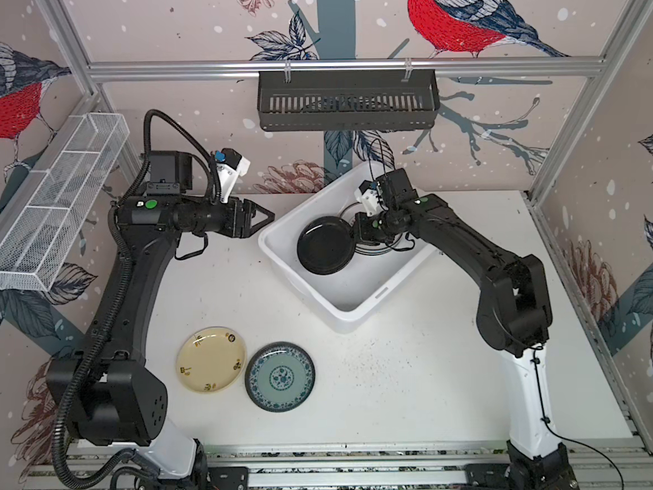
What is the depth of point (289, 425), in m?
0.832
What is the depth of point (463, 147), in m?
1.151
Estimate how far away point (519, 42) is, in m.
0.923
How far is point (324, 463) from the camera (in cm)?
78.1
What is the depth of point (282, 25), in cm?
90.3
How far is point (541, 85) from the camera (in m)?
0.992
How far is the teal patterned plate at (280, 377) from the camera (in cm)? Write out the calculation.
Physical size ≈ 15.4 cm
Opposite edges: (255, 352), (305, 402)
Size in pixels = sqrt((305 - 255)^2 + (402 - 352)^2) = 71 px
Focal length ≈ 410 px
Distance = focal length * physical size / size in pixels = 410 * 15.4 / 71 = 88.9 cm
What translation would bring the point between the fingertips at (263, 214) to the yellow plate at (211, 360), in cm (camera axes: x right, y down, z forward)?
-13.5, 32.0, 12.7
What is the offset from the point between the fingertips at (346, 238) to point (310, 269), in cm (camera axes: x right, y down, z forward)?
-8.5, 7.5, -1.0
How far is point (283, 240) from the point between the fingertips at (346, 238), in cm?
15.4
